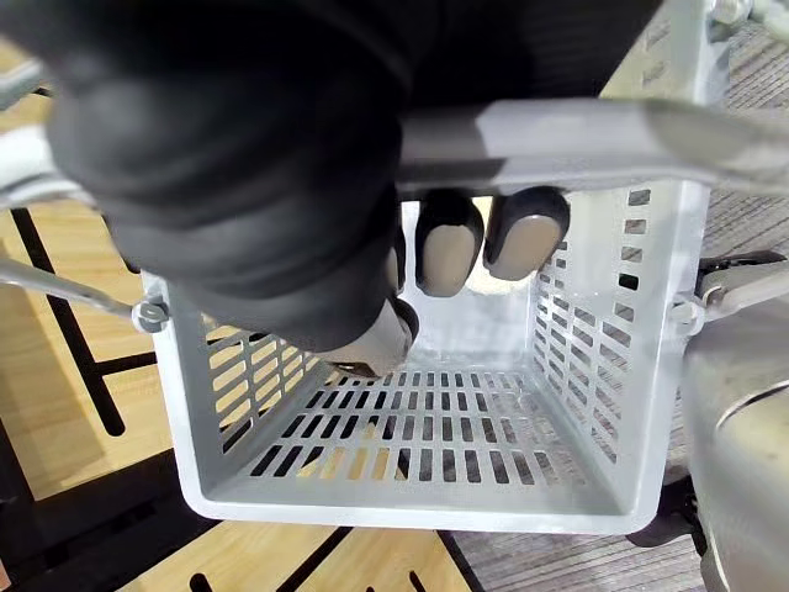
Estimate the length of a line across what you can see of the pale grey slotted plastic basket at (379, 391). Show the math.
Physical size ≈ 27.7 cm
Edge pixels: (169, 419), (682, 352)
Size in pixels = √((682 - 169)² + (419 - 352)²) = 517 px
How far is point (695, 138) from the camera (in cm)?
7.0
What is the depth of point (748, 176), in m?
0.073
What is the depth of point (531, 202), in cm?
8.9
